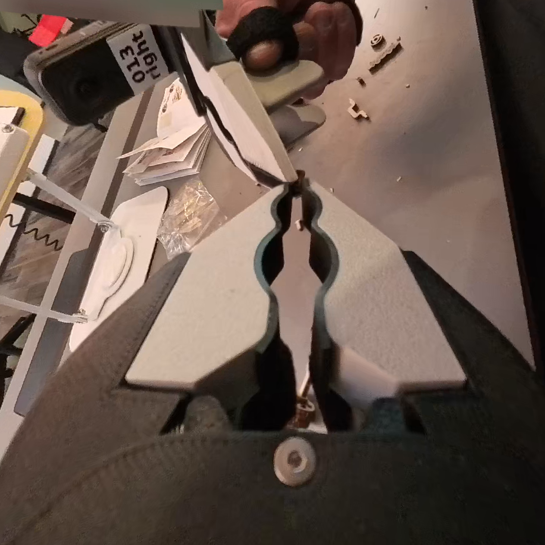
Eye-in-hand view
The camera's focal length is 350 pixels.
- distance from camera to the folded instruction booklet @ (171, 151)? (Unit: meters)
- 0.454 meters, roughly.
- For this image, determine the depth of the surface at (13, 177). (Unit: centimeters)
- It's 38.5 centimeters away.
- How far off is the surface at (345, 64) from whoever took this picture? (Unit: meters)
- Its depth is about 0.207 meters.
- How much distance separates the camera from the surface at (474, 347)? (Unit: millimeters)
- Around 70 millimeters.
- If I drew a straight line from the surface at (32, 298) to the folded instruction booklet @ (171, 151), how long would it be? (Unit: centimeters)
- 327.2 centimeters
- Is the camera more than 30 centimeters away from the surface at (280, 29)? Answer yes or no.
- No.
